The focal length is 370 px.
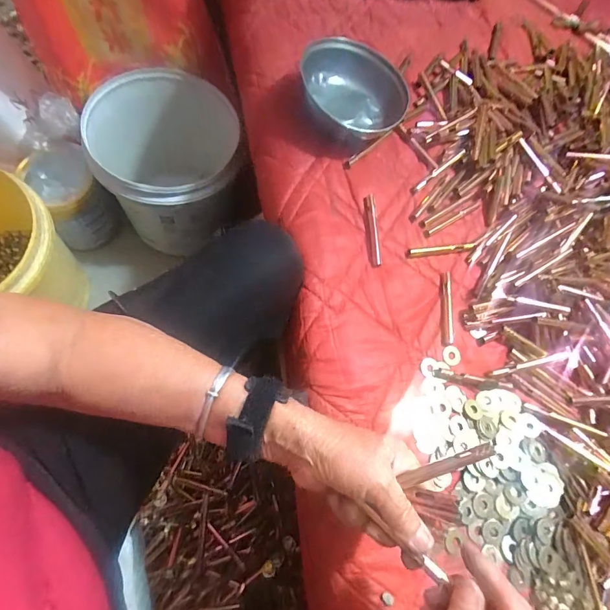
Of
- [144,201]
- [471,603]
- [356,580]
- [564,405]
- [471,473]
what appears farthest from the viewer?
[144,201]

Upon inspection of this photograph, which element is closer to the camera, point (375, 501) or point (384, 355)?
point (375, 501)

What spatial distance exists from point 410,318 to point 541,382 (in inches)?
6.45

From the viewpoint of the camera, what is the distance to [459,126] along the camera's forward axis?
0.497m

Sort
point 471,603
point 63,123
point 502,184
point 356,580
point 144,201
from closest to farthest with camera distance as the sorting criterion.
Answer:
point 471,603 < point 356,580 < point 502,184 < point 144,201 < point 63,123

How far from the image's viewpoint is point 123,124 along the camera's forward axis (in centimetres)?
79.2

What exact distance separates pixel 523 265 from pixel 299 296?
0.919ft

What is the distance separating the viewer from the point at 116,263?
0.879 meters

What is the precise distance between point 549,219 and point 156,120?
2.448ft

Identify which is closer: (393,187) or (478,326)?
(478,326)

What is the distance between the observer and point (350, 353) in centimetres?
38.9

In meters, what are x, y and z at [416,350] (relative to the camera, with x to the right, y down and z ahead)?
(0.122, 0.050, 0.412)

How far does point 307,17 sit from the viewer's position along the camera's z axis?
53.6cm

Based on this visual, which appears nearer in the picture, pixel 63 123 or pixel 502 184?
pixel 502 184

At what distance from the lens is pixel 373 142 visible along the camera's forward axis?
470mm

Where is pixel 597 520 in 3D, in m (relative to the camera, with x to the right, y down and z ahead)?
(0.297, 0.219, 0.380)

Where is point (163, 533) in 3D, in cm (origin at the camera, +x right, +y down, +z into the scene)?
(-21.6, 34.8, 57.0)

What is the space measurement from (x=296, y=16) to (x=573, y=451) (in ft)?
2.130

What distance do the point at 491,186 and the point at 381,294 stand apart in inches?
8.52

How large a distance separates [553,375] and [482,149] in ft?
0.961

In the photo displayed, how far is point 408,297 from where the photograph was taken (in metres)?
0.425

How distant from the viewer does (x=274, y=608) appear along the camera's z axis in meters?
0.614

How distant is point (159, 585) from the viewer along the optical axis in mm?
572
